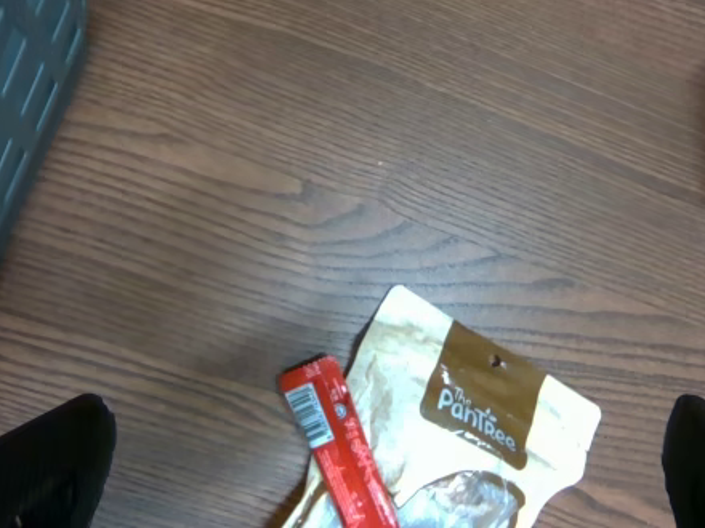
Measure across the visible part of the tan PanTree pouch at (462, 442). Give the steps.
Physical size ~ 13.6 cm
Endpoints: (350, 375), (550, 495)
Size in the image = sqrt((550 - 350)**2 + (495 - 375)**2) = 233 px
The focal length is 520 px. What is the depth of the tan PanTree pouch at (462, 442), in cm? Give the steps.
Distance from the camera = focal length * physical size / size in the image = 520 * 13.6 / 233 = 30.4 cm
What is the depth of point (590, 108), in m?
0.360
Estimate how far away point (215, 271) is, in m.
0.294
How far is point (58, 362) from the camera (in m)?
0.272
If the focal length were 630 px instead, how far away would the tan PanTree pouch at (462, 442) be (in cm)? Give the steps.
Distance from the camera = focal length * physical size / size in the image = 630 * 13.6 / 233 = 36.8 cm
